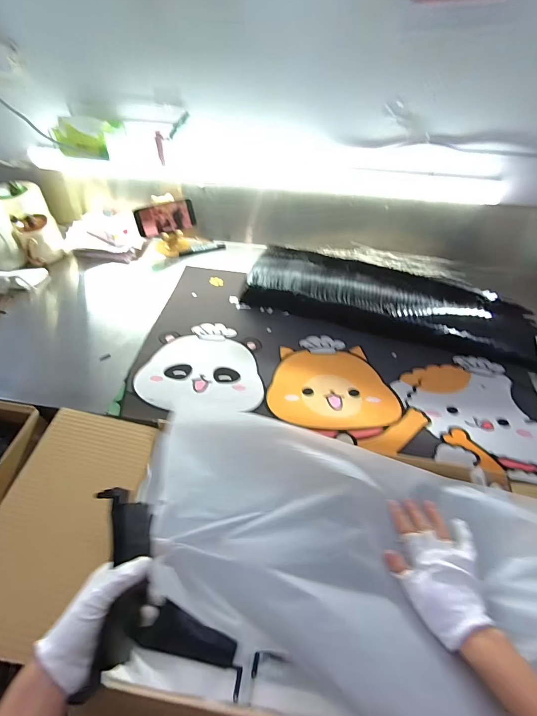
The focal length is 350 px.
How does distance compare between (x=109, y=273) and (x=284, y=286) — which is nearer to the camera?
(x=284, y=286)

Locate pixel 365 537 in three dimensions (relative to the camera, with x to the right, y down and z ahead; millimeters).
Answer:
(129, 240, 470)

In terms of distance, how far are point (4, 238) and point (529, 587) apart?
3.935 ft

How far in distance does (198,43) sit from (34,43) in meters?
0.38

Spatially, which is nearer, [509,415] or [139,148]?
[509,415]

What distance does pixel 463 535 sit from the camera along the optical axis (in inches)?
19.24

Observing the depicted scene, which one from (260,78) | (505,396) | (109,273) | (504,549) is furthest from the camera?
(109,273)

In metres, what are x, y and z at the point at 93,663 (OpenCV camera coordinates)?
(-0.172, 0.298, 0.337)

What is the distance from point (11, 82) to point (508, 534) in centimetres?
132.3

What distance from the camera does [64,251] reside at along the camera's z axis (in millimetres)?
946

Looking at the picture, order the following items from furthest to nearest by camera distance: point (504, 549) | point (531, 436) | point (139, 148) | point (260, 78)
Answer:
point (139, 148)
point (260, 78)
point (531, 436)
point (504, 549)

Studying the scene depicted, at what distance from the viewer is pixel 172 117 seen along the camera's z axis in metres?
0.81

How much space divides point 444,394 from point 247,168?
763 mm

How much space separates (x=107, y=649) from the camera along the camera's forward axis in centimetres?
35.6

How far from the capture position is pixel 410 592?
44.0 cm

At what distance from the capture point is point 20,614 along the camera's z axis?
0.43 m

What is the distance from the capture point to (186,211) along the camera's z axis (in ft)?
3.03

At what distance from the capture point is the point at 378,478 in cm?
51.7

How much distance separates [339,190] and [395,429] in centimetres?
65.3

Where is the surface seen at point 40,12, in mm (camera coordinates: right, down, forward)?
(-495, -747, 721)

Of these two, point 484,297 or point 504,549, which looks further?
point 484,297

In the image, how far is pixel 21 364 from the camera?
0.93m

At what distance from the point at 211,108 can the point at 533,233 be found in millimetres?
941
